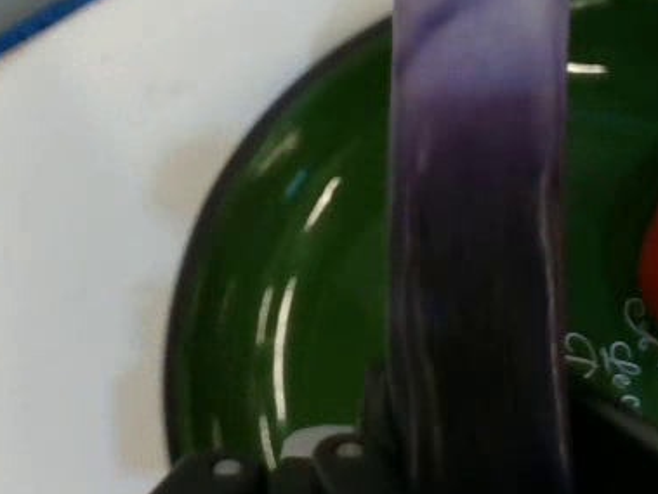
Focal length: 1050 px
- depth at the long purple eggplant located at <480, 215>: 14.7 centimetres
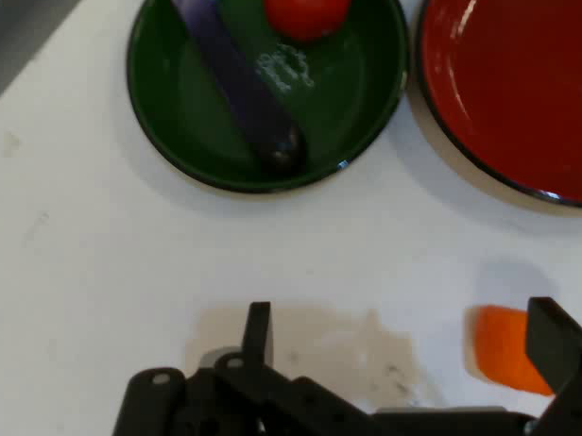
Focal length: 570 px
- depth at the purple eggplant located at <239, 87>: 44.0 centimetres
